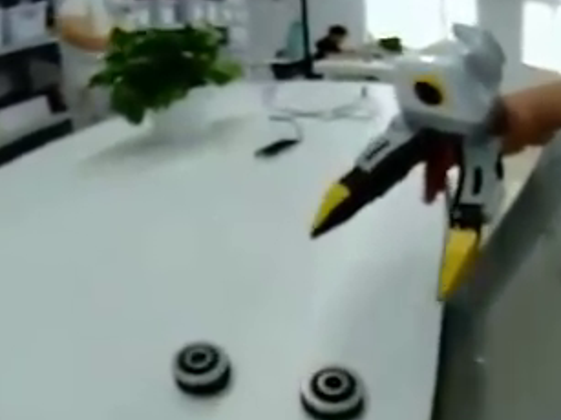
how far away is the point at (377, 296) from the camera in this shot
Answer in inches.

Roughly 13.6 inches from the viewpoint.

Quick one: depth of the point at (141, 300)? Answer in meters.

About 0.357 meters from the camera.

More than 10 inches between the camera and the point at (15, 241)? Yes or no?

Yes.

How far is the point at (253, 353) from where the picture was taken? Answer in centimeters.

I'd estimate 28.9 centimeters.

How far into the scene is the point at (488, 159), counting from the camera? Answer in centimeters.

Around 27.1 centimeters.

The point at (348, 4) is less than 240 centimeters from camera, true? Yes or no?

No.

